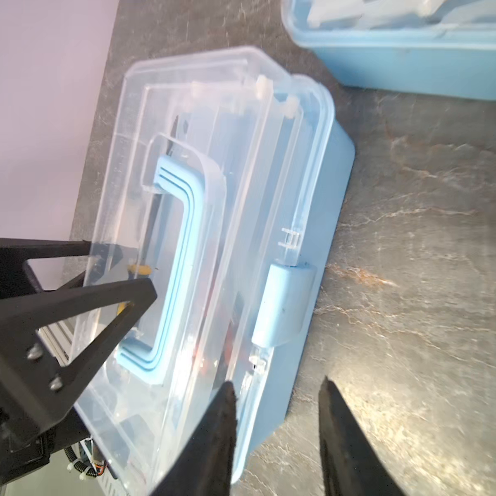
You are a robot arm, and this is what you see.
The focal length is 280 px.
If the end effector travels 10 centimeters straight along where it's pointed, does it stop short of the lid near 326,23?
yep

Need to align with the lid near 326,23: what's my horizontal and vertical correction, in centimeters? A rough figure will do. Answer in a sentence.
Lining up the fingers on the lid near 326,23 means moving them 3 centimeters right and 12 centimeters up.

